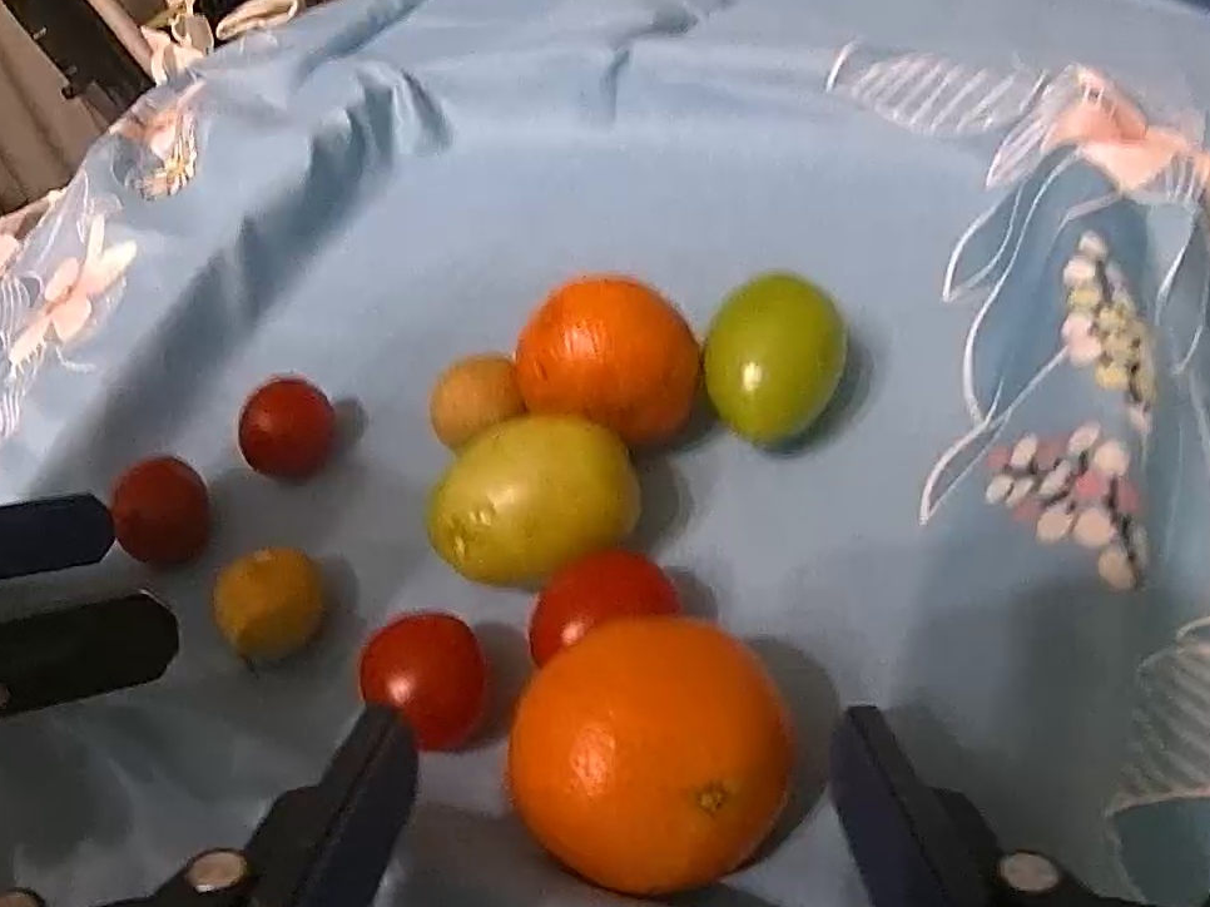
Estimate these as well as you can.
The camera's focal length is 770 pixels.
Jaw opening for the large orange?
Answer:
43 millimeters
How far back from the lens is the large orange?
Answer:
105 millimeters
